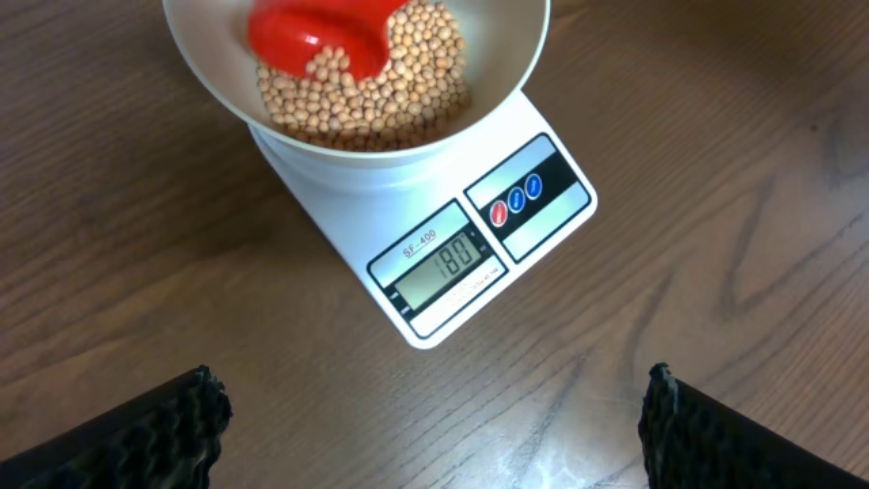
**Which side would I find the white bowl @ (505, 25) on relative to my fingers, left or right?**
Right, that's it.

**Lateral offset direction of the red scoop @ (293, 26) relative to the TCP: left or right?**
The red scoop @ (293, 26)? left.

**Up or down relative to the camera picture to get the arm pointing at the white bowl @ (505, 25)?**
The gripper should go up.

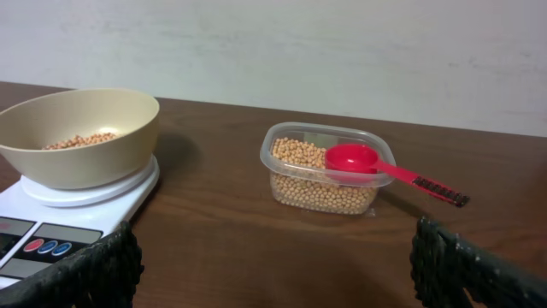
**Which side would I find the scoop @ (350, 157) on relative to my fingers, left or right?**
Right, that's it.

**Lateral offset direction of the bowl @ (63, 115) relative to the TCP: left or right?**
The bowl @ (63, 115)? left.

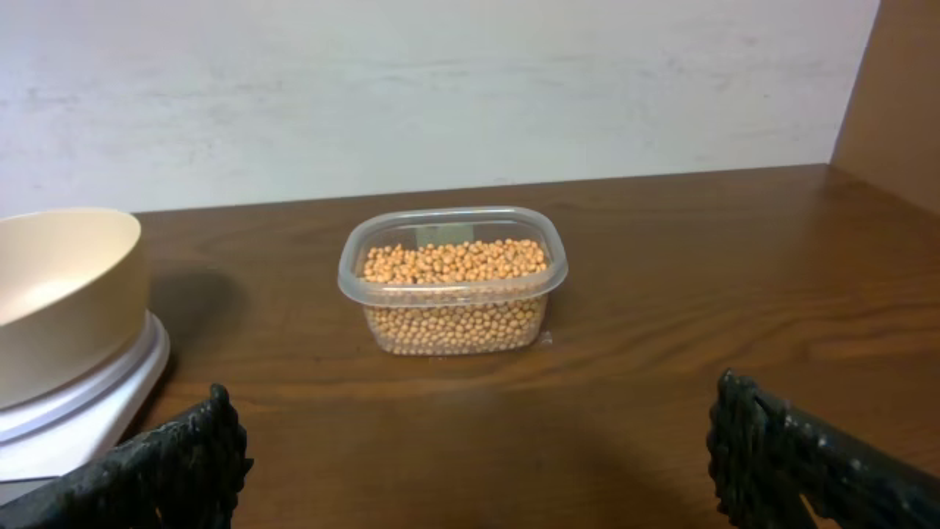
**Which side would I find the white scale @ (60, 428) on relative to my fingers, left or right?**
Left, that's it.

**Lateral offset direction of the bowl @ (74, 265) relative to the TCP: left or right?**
The bowl @ (74, 265)? left.

